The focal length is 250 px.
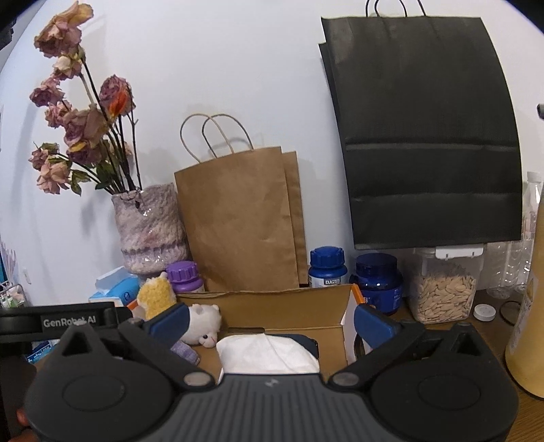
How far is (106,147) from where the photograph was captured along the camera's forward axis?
0.318 m

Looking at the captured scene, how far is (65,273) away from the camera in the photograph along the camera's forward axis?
2.339 ft

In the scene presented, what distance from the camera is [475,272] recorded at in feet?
0.874

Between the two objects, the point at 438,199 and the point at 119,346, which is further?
the point at 438,199

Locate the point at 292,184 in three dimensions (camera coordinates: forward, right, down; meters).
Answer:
(0.373, 0.029, -0.093)

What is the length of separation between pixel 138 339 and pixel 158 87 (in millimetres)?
544

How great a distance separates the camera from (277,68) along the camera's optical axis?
0.355m

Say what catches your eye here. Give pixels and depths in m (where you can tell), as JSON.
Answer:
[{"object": "yellow flask", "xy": [530, 323]}, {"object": "purple-capped bottle", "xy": [185, 275], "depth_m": 0.379}]

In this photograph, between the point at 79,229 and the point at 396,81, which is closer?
the point at 396,81

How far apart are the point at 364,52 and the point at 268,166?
212 mm

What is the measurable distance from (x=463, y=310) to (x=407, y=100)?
0.297 meters

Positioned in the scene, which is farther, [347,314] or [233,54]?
[233,54]

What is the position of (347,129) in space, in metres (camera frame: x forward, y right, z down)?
(0.265, 0.087, -0.136)

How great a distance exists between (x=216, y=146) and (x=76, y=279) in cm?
72.1

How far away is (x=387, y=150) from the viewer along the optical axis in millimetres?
257

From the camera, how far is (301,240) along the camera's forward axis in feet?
1.269

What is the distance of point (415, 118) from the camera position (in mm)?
237

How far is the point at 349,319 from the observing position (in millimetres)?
305
